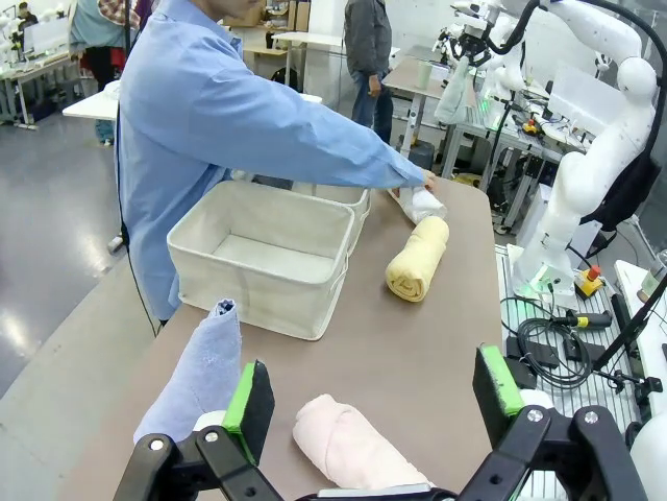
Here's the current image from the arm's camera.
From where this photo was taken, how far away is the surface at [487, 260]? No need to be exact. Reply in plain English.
The distance between the lens and the surface at [487, 260] is 86cm.

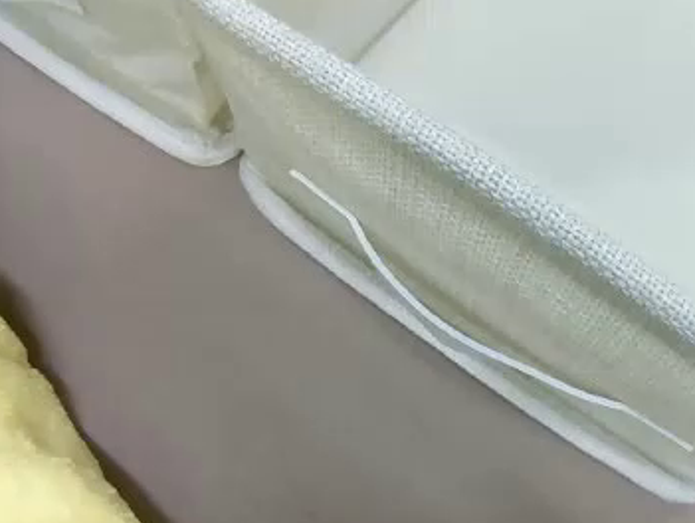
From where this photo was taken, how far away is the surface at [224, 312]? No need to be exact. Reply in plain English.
The distance between the lens and the surface at [224, 312] is 26cm.

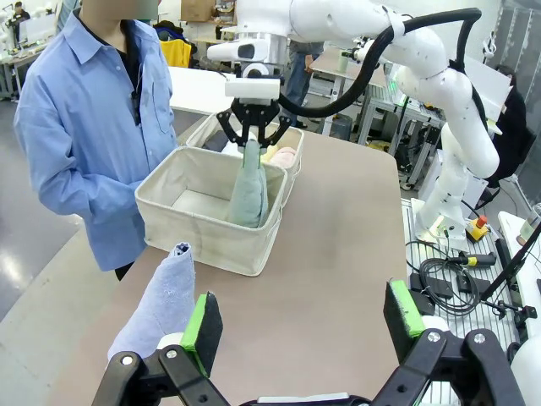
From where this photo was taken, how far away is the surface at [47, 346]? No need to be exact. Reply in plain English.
The distance between the lens and the surface at [47, 346] is 114cm.

